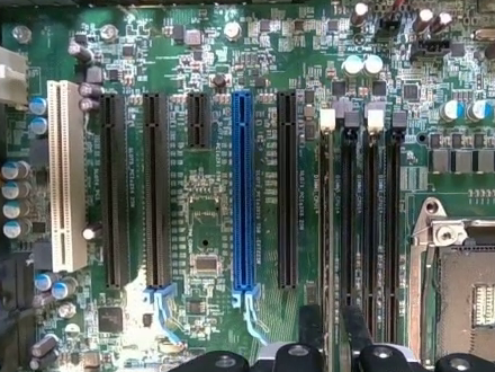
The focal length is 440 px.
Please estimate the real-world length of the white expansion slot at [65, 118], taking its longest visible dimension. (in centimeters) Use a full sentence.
The overall length of the white expansion slot at [65, 118] works out to 8.3 cm.

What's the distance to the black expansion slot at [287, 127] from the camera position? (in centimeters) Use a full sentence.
The distance from the camera to the black expansion slot at [287, 127] is 20.2 cm.

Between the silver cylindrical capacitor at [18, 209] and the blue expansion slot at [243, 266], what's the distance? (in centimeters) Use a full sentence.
The distance of the silver cylindrical capacitor at [18, 209] from the blue expansion slot at [243, 266] is about 10.7 cm.

